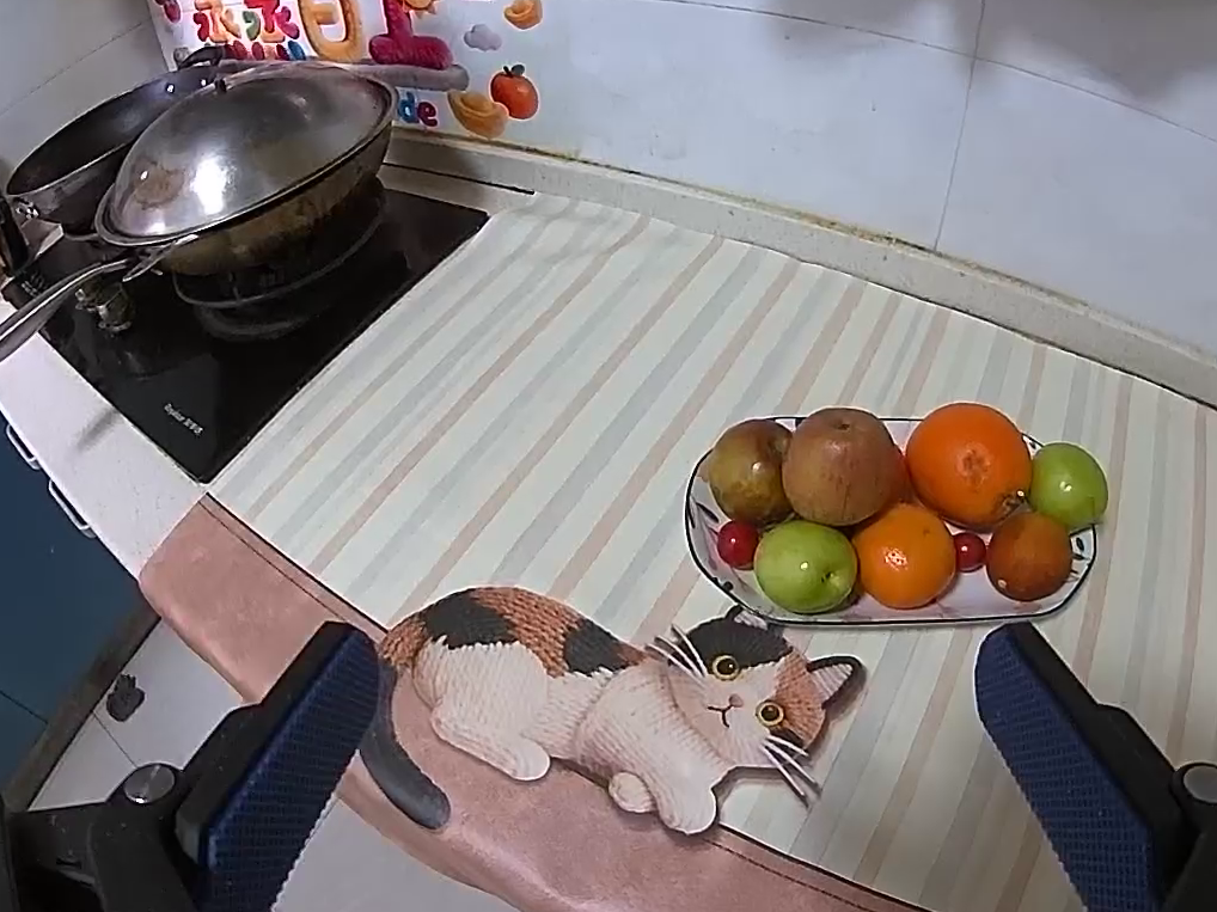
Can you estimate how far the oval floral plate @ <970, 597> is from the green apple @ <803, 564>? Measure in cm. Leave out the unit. 12.5
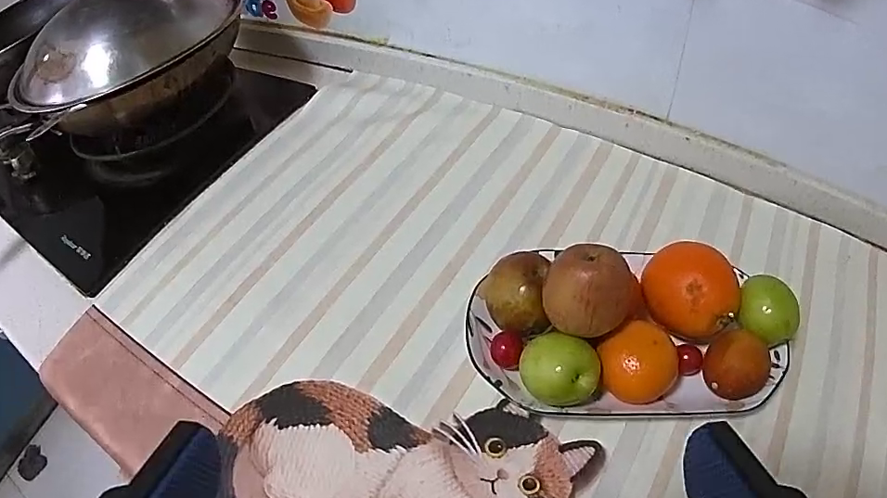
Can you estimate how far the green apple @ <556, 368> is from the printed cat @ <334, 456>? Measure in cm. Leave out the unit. 17.9
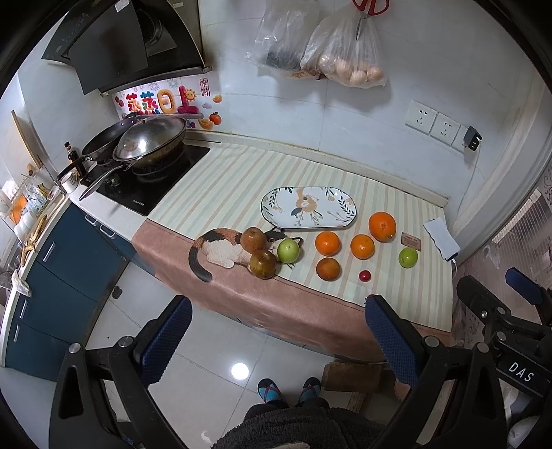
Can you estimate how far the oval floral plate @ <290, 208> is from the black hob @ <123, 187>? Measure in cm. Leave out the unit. 69.6
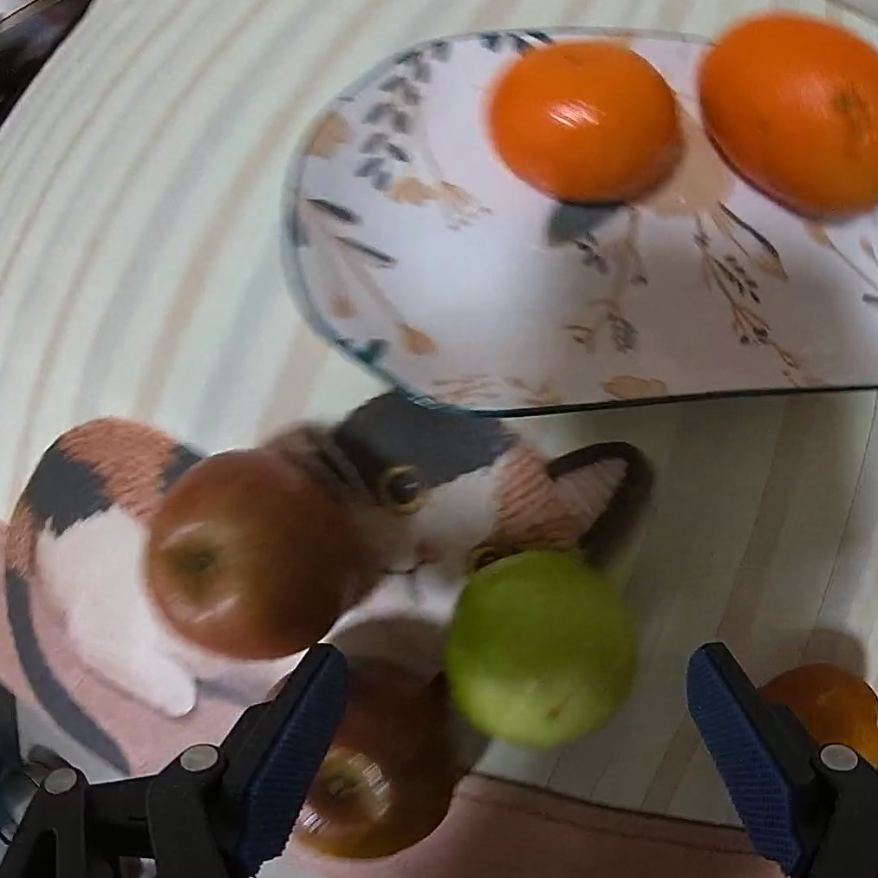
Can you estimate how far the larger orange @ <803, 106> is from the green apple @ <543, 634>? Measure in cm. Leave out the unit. 17.2
